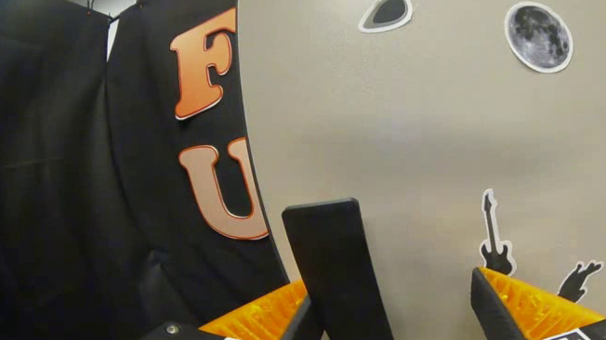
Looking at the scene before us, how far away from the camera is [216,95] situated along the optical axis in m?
0.749

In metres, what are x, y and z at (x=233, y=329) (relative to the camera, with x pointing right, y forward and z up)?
(-0.032, 0.101, -0.069)

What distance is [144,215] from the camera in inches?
34.32

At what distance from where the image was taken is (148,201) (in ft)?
2.849

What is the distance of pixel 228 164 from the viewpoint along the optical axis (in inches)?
29.80

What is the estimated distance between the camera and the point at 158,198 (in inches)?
33.86

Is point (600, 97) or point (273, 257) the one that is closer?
point (600, 97)

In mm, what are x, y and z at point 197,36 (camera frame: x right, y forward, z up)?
(-333, 763, 413)

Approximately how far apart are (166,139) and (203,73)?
0.236 meters

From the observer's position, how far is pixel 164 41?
80.9cm

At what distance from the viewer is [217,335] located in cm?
8.8

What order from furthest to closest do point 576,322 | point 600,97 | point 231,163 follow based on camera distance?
point 231,163
point 600,97
point 576,322

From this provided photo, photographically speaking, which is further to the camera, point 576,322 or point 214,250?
point 214,250

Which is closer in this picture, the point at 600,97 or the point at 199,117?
the point at 600,97

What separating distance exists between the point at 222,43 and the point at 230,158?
1.130ft

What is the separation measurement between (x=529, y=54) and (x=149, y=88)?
0.969m

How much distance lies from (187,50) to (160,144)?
1.019 feet

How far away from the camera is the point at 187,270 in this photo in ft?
2.835

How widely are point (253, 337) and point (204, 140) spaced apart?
73.6cm

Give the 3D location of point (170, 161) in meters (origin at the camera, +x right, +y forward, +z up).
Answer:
(-0.392, 0.831, 0.021)

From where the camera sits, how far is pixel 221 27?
73.4cm

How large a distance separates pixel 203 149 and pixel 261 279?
42.2cm

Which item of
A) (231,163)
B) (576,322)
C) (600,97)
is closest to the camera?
(576,322)
